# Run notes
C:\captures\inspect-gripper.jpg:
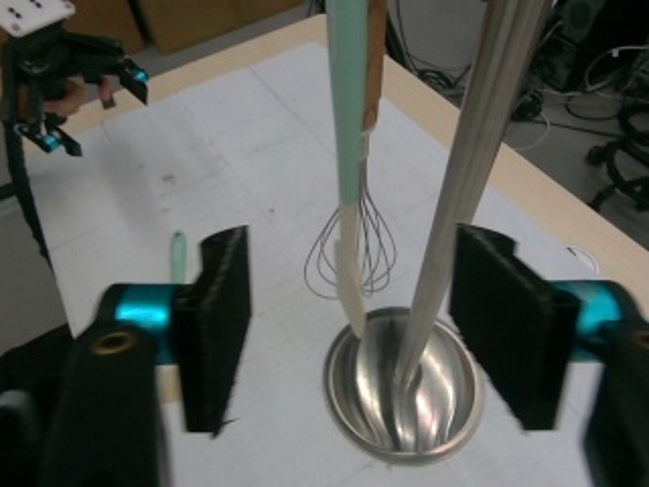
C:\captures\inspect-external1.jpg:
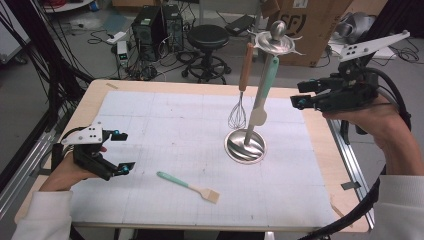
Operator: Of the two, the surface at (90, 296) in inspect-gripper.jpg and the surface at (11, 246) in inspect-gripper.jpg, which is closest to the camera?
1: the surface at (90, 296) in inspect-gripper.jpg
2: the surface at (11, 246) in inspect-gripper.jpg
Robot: 1
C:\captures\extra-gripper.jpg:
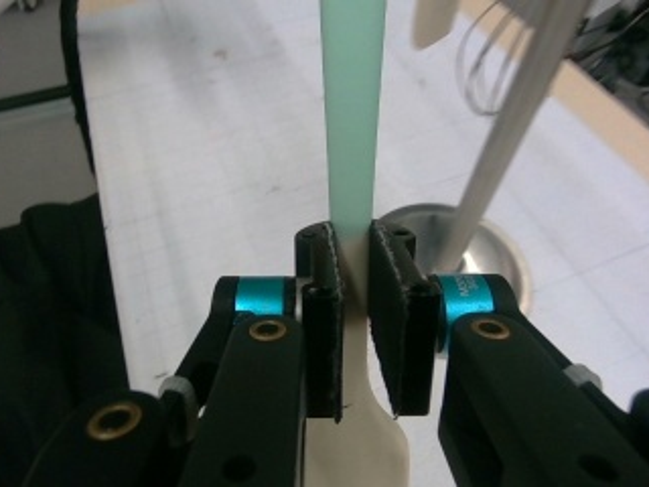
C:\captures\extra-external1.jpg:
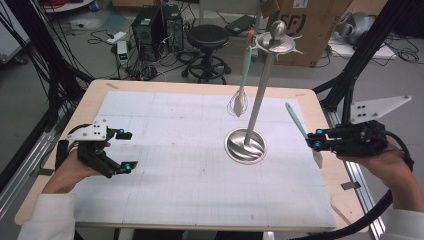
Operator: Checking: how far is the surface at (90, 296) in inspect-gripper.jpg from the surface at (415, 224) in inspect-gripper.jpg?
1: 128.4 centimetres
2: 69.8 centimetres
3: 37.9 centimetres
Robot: 3
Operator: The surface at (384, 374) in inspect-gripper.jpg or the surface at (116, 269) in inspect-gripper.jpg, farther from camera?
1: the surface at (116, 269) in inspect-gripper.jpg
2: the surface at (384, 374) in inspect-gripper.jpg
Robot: 1
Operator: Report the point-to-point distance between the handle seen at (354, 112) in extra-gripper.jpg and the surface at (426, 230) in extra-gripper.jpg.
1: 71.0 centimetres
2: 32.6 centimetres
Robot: 2
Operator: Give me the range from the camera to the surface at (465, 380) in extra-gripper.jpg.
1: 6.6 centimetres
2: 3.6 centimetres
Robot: 1
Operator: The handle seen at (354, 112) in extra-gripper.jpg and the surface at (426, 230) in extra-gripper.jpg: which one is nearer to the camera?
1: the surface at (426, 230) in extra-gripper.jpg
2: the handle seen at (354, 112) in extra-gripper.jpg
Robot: 2
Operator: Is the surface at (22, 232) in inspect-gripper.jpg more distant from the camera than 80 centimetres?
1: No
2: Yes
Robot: 2
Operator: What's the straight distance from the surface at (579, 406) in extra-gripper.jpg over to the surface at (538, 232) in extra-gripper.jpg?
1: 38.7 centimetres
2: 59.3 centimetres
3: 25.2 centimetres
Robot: 1
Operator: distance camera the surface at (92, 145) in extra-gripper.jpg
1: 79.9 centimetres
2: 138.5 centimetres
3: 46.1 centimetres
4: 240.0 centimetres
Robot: 3
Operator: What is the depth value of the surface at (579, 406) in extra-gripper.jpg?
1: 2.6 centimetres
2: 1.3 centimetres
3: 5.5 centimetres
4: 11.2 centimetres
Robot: 3
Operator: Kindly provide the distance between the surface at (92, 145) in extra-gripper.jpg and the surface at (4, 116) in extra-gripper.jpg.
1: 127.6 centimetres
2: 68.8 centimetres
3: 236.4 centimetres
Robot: 1
